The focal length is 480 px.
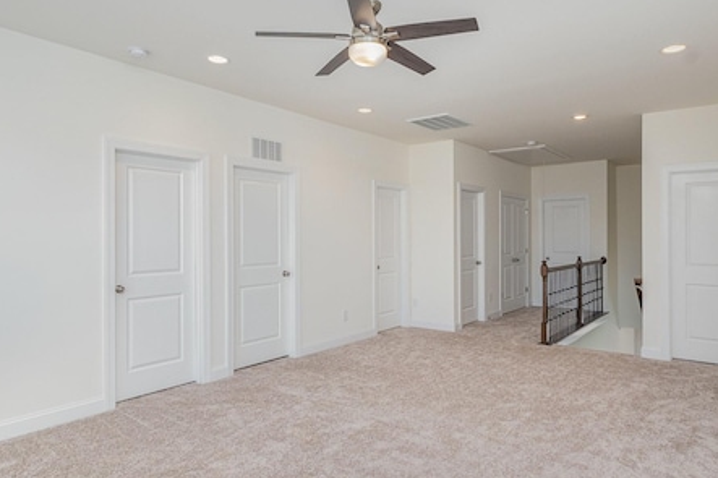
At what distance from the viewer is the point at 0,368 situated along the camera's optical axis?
3161mm

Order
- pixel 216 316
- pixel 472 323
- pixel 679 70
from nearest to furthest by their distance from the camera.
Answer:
pixel 679 70 → pixel 216 316 → pixel 472 323

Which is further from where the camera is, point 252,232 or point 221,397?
point 252,232

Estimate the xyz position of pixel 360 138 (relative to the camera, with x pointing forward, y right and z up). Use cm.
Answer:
(602, 3, 127)

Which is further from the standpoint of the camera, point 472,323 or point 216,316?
point 472,323

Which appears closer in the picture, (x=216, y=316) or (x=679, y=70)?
(x=679, y=70)

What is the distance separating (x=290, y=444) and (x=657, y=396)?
295cm

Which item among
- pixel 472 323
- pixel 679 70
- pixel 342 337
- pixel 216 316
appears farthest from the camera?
pixel 472 323

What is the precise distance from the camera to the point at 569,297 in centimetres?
824

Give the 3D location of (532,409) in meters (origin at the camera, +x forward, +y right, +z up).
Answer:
(3.56, 1.32, -1.29)

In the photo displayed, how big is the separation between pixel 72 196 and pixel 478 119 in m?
4.02

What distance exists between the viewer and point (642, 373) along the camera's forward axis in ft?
14.4

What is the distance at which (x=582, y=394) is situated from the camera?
386cm

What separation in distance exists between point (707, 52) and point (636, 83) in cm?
70

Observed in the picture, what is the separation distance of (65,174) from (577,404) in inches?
165

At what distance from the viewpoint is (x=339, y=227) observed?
5.71m

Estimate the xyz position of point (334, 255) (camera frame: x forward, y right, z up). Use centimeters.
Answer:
(565, -28, -19)

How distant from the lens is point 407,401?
3783 mm

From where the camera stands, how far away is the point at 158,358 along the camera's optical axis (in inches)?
161

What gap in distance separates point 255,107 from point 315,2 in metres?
2.22

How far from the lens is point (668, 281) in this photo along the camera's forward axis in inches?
193

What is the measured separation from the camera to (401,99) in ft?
15.1

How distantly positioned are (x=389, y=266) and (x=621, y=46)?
13.1ft
